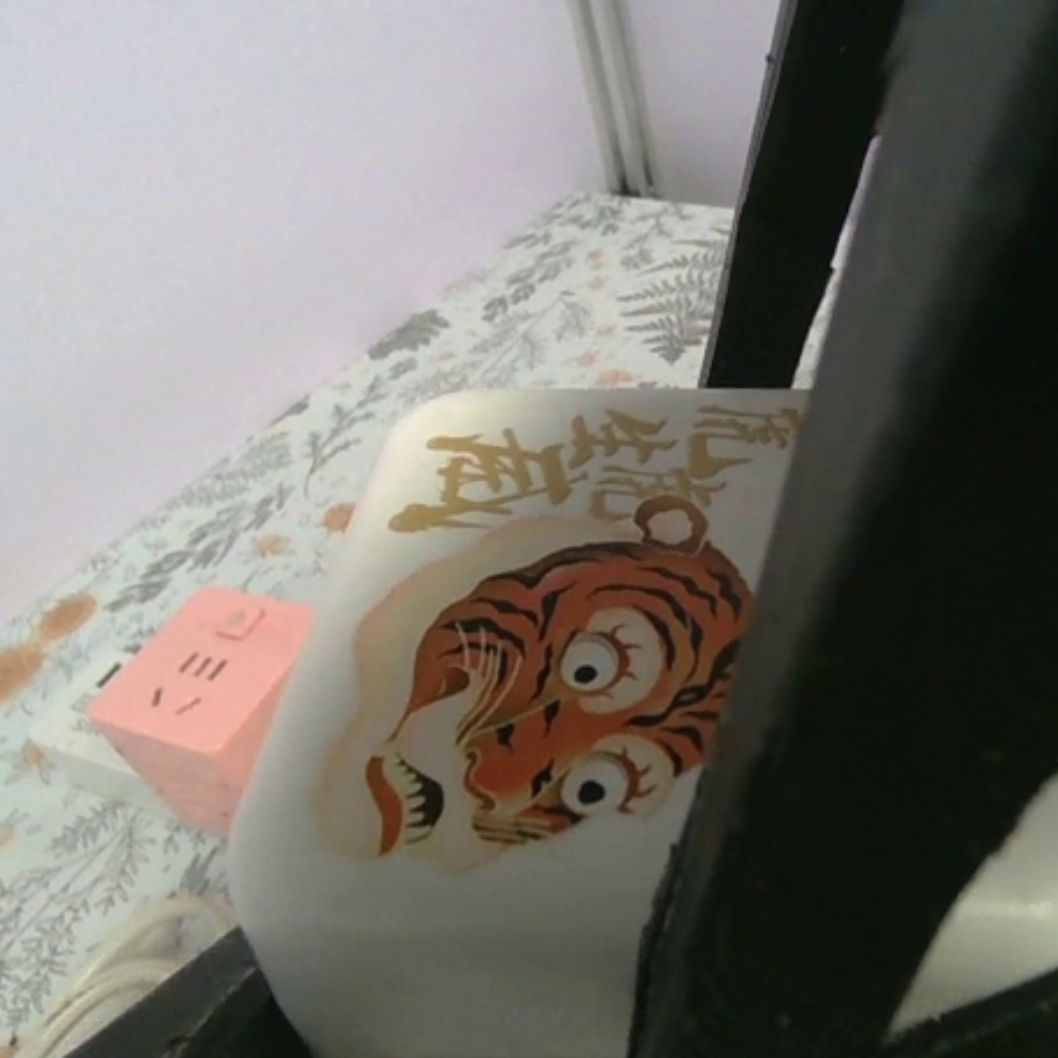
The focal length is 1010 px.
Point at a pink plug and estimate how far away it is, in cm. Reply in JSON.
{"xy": [184, 708], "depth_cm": 30.6}
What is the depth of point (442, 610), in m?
0.068
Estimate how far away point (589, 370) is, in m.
0.572
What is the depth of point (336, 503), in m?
0.525
